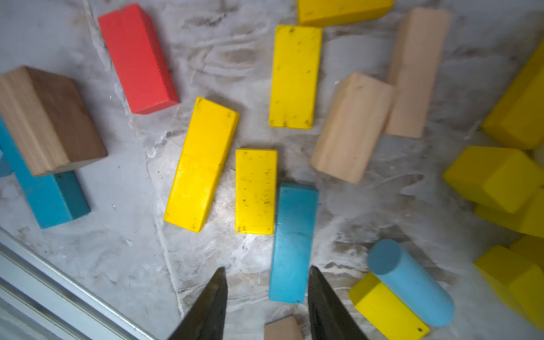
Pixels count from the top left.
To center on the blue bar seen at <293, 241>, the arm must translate right.
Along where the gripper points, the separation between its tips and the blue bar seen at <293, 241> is 4 centimetres.
